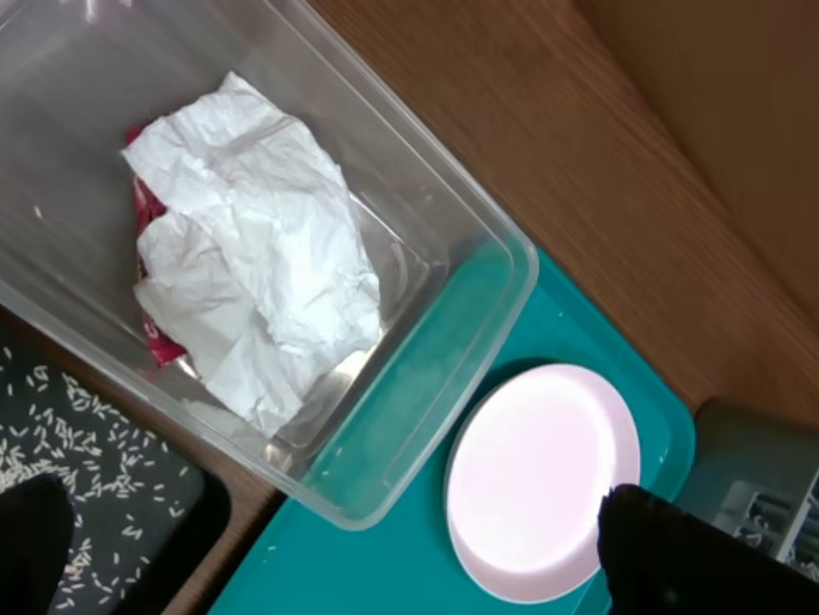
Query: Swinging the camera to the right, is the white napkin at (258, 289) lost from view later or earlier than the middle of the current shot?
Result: earlier
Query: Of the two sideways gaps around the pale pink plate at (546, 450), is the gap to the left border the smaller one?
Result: no
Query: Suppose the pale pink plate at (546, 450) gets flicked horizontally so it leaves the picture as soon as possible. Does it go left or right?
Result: right
